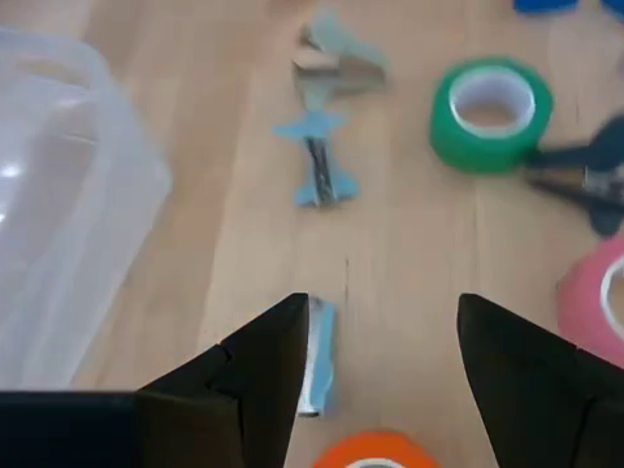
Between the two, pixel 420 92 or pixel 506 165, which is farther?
pixel 420 92

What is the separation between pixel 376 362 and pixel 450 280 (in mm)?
54

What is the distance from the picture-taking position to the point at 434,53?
26.0 centimetres

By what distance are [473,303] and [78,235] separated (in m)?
0.237

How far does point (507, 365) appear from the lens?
0.076m

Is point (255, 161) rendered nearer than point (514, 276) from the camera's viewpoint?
No

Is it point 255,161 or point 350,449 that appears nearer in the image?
point 350,449

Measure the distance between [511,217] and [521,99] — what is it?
63 mm

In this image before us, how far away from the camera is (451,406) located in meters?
0.181

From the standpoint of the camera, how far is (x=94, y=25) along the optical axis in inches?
12.97

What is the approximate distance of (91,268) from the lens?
24.6cm

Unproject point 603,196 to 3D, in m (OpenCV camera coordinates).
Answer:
(0.141, -0.018, 0.191)

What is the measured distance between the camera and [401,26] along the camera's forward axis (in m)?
0.274

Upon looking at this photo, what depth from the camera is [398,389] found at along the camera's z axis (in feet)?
0.618

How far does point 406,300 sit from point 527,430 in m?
0.134

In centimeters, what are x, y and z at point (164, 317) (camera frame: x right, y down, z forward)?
(-7.7, 4.4, 22.5)

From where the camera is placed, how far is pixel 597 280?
17.0 cm
